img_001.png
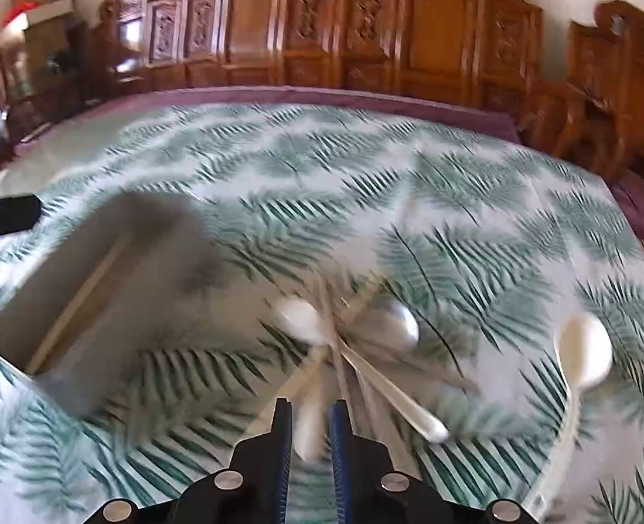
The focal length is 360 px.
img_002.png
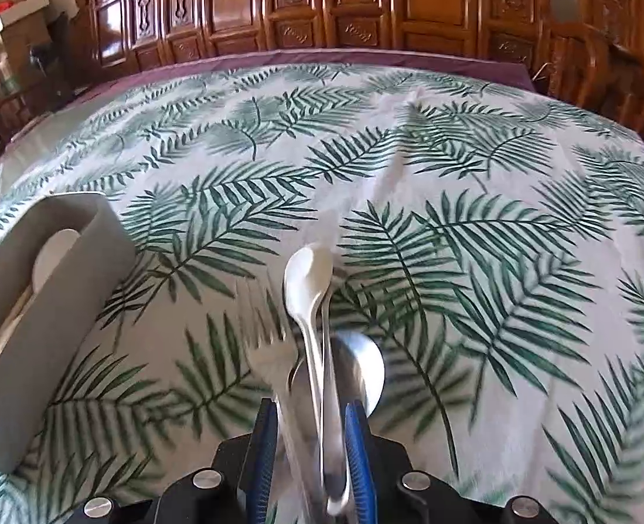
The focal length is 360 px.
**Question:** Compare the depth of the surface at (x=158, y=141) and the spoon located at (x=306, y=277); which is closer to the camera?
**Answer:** the spoon located at (x=306, y=277)

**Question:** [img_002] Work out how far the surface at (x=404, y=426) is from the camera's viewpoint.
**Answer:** approx. 152 mm

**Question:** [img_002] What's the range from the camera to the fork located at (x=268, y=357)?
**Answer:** approx. 184 mm

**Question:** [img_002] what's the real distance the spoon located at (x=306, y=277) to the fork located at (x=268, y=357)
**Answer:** approx. 47 mm

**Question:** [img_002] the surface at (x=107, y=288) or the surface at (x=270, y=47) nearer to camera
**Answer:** the surface at (x=107, y=288)

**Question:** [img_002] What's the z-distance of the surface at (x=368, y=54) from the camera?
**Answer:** approx. 929 mm

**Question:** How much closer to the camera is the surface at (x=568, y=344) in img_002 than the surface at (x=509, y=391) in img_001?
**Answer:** 50 mm

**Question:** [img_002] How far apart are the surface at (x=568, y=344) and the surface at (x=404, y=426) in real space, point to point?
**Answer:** approx. 111 mm

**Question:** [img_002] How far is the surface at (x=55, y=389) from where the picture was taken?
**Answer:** approx. 178 mm

